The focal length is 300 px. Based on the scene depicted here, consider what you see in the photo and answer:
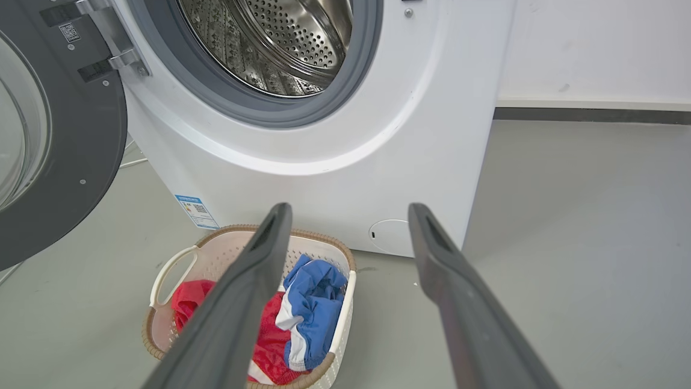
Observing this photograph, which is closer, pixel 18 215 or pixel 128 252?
pixel 18 215

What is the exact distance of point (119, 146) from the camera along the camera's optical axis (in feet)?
1.493

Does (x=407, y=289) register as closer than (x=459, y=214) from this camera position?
No

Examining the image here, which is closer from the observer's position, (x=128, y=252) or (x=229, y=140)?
(x=229, y=140)

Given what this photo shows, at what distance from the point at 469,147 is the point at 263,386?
0.388m

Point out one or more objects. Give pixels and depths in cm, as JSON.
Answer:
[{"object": "door", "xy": [94, 138], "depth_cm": 42.4}]

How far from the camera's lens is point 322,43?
726 millimetres

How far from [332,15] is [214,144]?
1.352 feet

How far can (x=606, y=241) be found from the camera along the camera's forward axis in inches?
23.43

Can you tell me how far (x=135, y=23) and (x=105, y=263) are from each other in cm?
61.4

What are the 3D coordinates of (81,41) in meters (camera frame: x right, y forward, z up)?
(-0.348, 0.375, 0.202)

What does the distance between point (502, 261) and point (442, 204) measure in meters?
0.239

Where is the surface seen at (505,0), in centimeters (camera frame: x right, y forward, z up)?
(14.7, 27.0, 17.9)

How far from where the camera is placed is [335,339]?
37.2 centimetres

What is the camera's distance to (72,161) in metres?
0.413

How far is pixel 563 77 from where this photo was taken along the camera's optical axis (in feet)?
2.684

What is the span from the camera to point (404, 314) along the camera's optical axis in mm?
544

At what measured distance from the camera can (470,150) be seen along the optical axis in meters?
0.389
